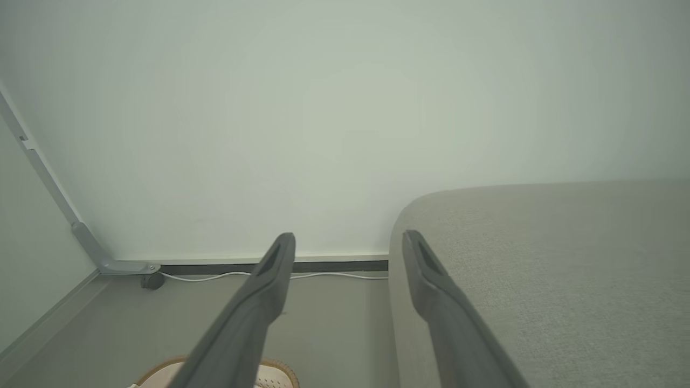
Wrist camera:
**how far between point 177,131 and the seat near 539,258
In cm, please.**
80.0

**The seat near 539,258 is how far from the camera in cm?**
32.2

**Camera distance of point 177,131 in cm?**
67.3

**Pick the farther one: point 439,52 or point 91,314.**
point 91,314

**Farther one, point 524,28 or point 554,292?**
point 524,28

